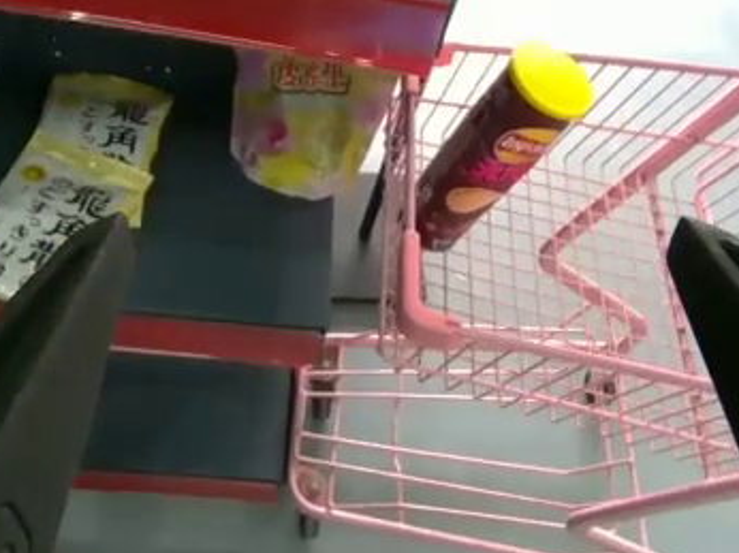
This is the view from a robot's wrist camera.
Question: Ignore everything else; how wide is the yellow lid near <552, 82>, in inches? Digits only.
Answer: 2.4

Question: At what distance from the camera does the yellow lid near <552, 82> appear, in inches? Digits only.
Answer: 19.3

